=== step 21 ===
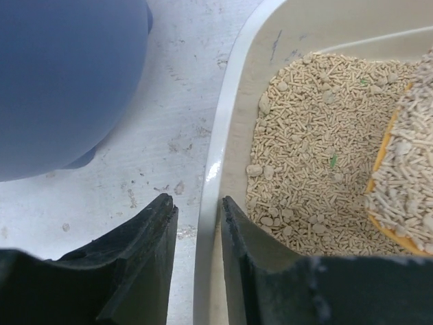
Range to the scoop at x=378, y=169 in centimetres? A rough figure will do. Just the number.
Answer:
14
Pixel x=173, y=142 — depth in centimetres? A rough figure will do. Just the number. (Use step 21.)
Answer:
23
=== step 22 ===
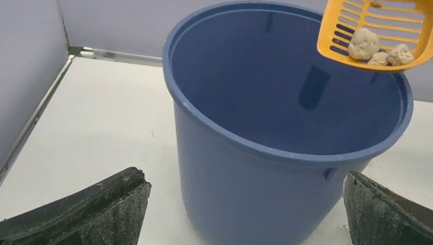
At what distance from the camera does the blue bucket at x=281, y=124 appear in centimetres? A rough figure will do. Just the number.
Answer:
52
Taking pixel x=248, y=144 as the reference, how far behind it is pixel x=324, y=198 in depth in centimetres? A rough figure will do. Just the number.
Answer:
6
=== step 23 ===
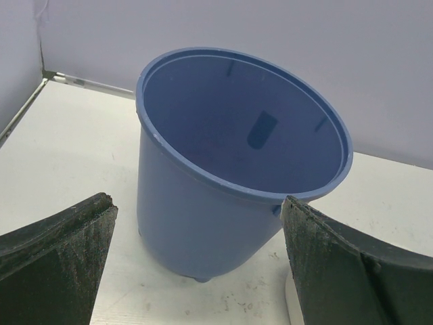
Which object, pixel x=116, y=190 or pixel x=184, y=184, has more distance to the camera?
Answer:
pixel x=116, y=190
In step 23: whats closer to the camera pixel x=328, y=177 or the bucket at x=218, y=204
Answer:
bucket at x=218, y=204
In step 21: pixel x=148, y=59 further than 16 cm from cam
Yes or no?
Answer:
yes
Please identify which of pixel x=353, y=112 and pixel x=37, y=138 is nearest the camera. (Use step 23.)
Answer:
pixel x=37, y=138
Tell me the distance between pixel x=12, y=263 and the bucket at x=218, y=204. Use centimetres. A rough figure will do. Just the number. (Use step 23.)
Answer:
20
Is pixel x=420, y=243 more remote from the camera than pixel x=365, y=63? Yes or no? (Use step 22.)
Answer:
no
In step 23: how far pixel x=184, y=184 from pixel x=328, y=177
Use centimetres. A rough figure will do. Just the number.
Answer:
16
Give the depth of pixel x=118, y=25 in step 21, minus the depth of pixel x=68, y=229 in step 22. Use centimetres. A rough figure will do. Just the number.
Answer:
7
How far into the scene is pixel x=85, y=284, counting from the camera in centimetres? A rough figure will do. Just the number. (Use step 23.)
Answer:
11
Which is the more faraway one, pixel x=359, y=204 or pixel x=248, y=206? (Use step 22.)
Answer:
pixel x=248, y=206
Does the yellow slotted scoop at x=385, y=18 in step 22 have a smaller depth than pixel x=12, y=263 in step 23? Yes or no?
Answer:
no
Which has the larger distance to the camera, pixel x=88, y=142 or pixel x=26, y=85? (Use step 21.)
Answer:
pixel x=88, y=142
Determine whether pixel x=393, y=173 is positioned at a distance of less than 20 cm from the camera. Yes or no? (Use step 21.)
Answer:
yes
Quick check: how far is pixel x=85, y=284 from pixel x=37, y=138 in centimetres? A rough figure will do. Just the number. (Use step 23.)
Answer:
53
